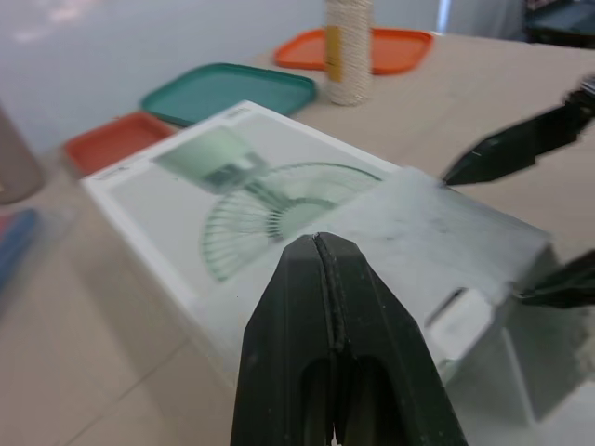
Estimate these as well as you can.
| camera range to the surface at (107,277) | 30.1 cm |
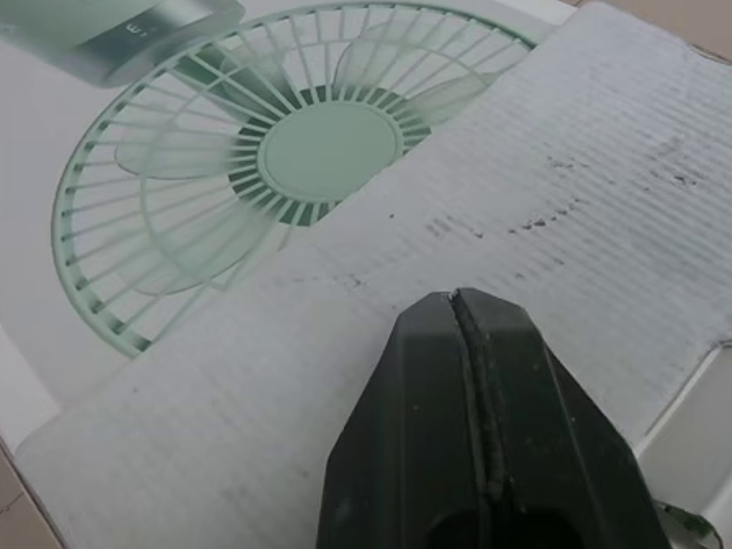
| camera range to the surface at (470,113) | 13.2 cm |
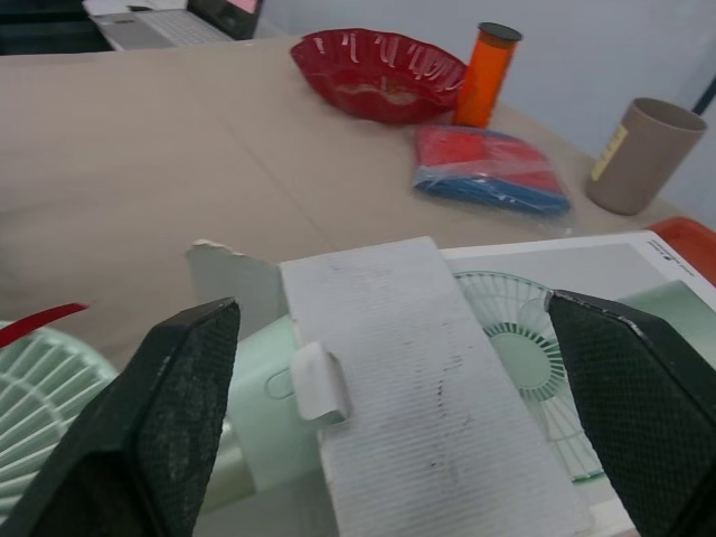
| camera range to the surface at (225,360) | 8.9 cm |
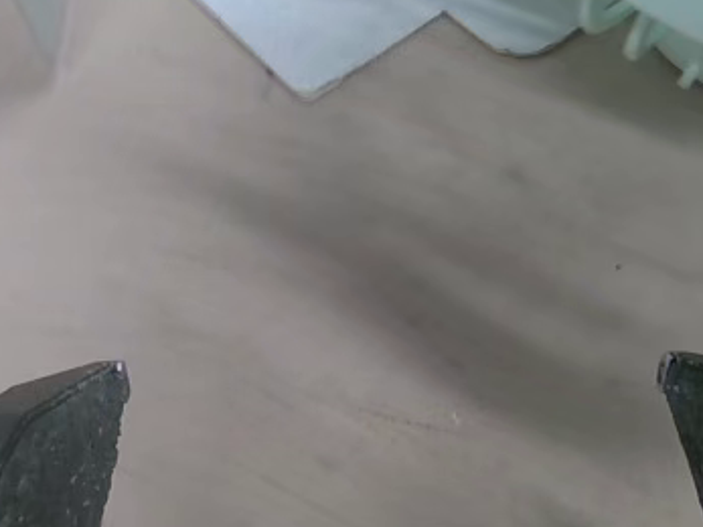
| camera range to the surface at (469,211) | 14.0 cm |
